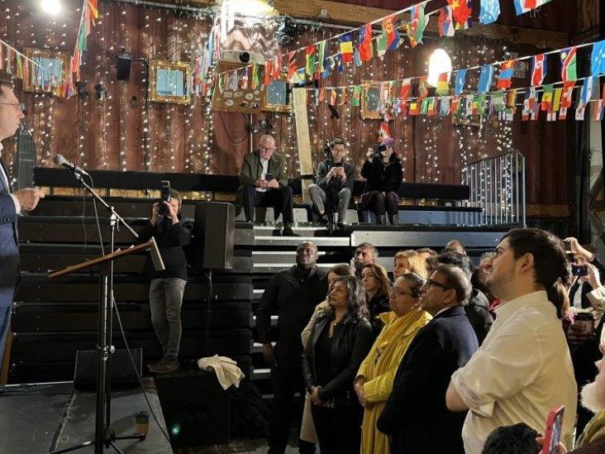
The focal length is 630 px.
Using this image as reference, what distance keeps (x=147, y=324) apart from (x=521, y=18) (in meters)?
9.99

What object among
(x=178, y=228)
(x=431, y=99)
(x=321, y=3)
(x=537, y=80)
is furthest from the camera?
(x=321, y=3)

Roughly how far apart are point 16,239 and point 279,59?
23.1 ft

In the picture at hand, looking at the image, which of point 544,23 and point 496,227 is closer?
point 496,227

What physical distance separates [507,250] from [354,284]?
208 centimetres

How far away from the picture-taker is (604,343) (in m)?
1.50

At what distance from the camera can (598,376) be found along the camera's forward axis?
1284 millimetres

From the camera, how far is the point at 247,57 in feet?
30.8

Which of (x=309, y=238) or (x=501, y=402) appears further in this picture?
(x=309, y=238)

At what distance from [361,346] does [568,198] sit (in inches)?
399

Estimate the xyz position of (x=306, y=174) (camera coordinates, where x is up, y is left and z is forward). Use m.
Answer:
(0.84, -0.06, 10.27)

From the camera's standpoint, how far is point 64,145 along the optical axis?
10.2m

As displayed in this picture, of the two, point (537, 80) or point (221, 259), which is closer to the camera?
point (221, 259)

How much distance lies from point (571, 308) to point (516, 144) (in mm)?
9300

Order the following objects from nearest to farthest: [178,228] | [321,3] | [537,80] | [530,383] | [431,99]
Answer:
[530,383] → [178,228] → [537,80] → [431,99] → [321,3]

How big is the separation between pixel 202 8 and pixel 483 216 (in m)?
6.06

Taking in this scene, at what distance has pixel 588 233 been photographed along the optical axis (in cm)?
1236

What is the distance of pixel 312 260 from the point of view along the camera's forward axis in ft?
19.3

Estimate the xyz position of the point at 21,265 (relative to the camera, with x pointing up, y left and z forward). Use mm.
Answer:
(-398, 2938, 6641)

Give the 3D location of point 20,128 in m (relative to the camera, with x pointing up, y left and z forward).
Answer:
(1.35, 3.89, 8.73)

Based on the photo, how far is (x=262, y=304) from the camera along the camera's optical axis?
593cm

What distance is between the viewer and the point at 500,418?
2.14 m

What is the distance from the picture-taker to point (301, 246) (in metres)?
5.96
